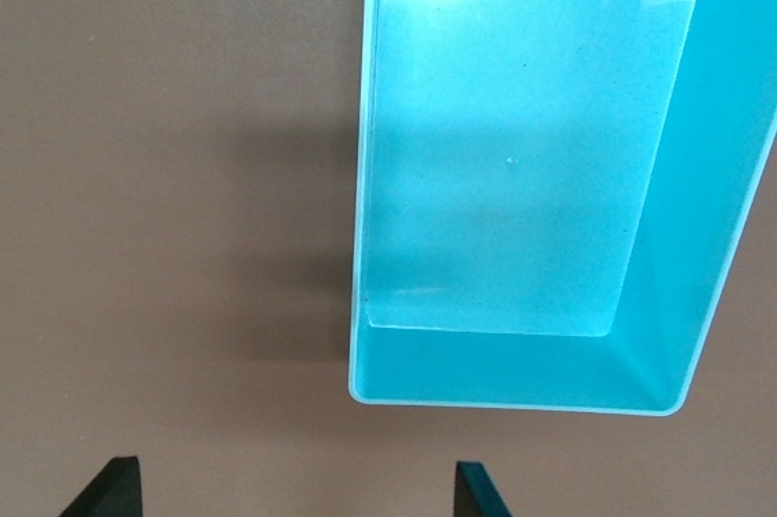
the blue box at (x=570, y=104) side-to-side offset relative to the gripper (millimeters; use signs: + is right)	187
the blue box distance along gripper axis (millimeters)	253
